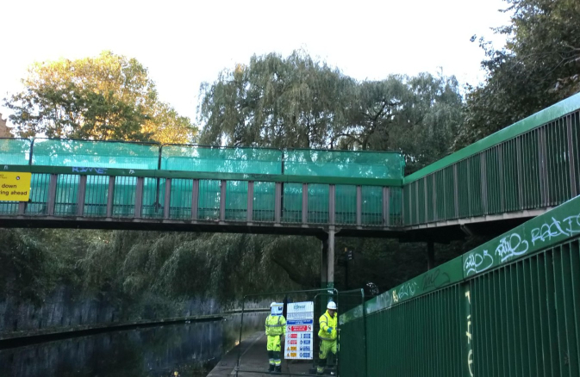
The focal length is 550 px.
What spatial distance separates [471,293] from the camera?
513cm

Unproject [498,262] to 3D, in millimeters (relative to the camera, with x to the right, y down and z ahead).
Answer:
(1708, 610, 4501)

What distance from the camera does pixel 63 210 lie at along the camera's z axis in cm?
1758

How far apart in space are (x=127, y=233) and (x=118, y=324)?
18852 millimetres

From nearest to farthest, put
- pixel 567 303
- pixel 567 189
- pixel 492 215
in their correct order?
pixel 567 303, pixel 567 189, pixel 492 215

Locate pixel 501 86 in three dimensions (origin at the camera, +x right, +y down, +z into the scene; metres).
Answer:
(5.82, -2.82, 15.09)

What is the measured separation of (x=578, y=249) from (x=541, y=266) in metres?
0.49

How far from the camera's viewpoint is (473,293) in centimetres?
508

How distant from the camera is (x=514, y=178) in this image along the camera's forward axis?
1132 cm

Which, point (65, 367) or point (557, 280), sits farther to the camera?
point (65, 367)

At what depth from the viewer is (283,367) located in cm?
1600

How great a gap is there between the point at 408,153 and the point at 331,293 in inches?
420

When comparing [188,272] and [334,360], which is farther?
[188,272]

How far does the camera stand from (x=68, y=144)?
59.7ft

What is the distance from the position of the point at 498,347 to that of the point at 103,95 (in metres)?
36.2

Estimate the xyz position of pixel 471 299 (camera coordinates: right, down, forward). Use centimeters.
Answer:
(169, 103, 512)

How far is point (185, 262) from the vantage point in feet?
67.0

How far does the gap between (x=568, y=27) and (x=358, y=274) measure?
41.3 feet

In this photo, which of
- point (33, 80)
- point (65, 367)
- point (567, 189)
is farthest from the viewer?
point (33, 80)

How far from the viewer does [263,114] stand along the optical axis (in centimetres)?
2117

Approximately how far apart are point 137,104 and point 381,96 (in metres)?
25.8

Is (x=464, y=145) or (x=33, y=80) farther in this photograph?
(x=33, y=80)

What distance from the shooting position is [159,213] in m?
17.7
